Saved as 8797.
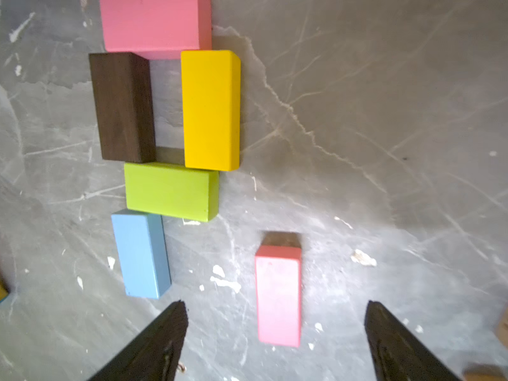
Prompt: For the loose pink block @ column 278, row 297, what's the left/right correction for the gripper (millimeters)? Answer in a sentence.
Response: To line the gripper up with the loose pink block @ column 278, row 297, it needs to move 4 mm right.

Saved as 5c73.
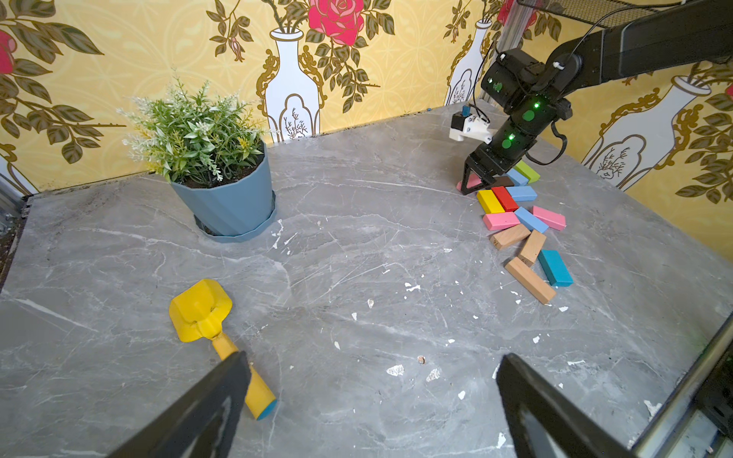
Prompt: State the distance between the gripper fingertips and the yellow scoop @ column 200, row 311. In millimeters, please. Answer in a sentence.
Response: From the end effector fingertips to the yellow scoop @ column 200, row 311 it is 320 mm.

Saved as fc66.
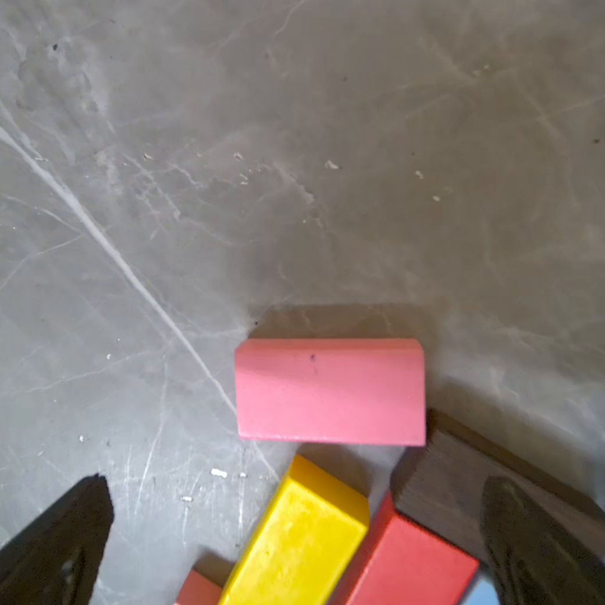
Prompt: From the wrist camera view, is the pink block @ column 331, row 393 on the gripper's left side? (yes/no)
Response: No

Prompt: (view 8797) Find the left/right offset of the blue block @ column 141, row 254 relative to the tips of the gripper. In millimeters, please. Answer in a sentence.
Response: To line the gripper up with the blue block @ column 141, row 254, it needs to move 93 mm left.

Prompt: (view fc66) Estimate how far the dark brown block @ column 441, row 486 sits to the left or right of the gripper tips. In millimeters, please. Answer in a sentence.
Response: To be in line with the dark brown block @ column 441, row 486, the fingertips should slide 49 mm right.

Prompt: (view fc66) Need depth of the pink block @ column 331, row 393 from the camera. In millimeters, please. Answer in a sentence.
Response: The pink block @ column 331, row 393 appears at a camera distance of 128 mm.

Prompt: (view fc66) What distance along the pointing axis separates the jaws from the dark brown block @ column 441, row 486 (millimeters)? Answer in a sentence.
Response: For the fingertips to be even with the dark brown block @ column 441, row 486, the arm must advance 22 mm.

